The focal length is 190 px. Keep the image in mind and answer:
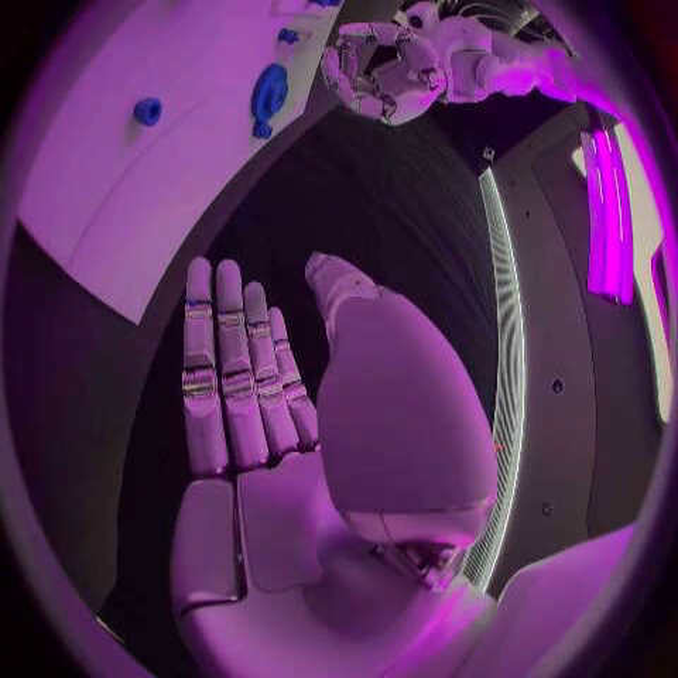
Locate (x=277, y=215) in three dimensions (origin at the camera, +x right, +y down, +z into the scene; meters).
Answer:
(-0.093, -0.159, 0.274)

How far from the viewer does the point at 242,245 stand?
24.5 cm

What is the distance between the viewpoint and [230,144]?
0.155 meters

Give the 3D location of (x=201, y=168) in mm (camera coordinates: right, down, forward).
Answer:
(-137, -140, 135)

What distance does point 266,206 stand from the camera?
27.3 centimetres

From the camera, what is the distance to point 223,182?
185 mm

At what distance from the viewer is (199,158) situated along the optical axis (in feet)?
0.411

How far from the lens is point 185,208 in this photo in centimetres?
14.2

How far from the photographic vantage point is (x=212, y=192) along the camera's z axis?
0.174 m

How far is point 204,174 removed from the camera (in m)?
0.144

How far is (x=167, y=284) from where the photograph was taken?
0.537 feet
